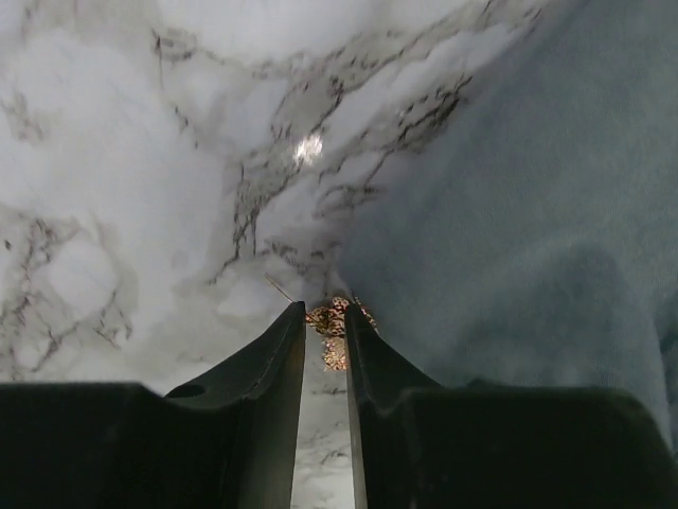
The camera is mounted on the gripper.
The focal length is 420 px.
### How much distance lies between the spot at x=334, y=212 and the spot at x=344, y=152, point to point in cm? Number only.
2

### Judging by depth only, is the spot at x=653, y=358 nearer to the viewer than the spot at x=141, y=306?
Yes

### how far is the spot at x=35, y=274 from the spot at x=137, y=370 in real life
Report lengths in cm. Number only.
6

### Give me the range from the camera to the spot at x=360, y=138. Report lengths in cm. Number only.
13

### depth check: the spot at x=137, y=370 beyond the spot at x=344, y=152?
Yes

### If you measured straight from the spot at x=141, y=306 to the spot at x=653, y=358 with a ruler, what would you get in cm? Number only.
18

